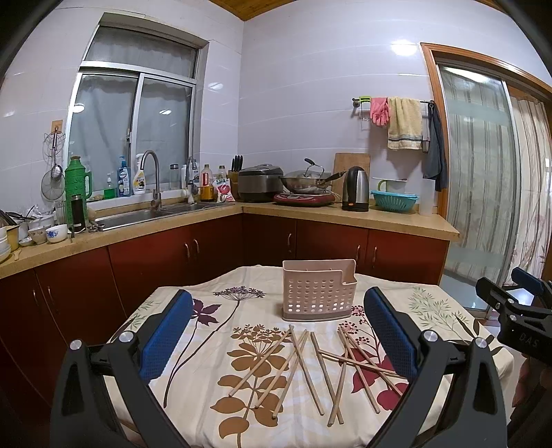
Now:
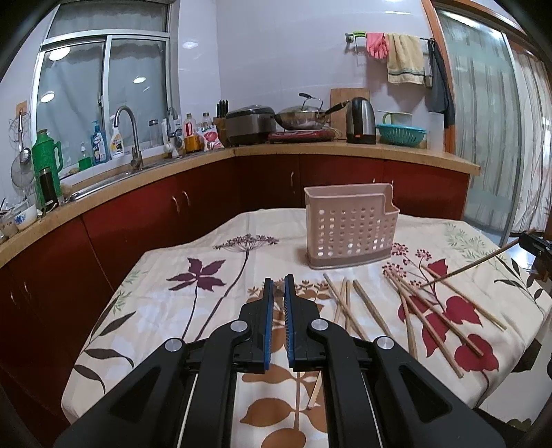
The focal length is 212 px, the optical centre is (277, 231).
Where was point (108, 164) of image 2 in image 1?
[130, 199]
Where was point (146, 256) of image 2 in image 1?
[159, 290]
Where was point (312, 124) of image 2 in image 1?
[313, 189]
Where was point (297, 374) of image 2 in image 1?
[254, 386]
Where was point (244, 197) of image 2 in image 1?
[247, 249]
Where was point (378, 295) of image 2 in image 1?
[328, 344]
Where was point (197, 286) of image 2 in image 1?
[198, 320]
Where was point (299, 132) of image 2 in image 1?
[301, 197]
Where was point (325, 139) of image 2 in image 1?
[323, 204]
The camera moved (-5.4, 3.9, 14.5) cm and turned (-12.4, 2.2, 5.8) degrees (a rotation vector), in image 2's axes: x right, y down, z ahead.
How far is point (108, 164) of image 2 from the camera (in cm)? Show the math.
Same point in image 1: (130, 199)
Lens distortion: too large to triangulate
Depth ≈ 87.5 cm
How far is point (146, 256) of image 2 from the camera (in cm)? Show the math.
Same point in image 1: (159, 290)
Lens distortion: too large to triangulate
Depth ≈ 48.3 cm
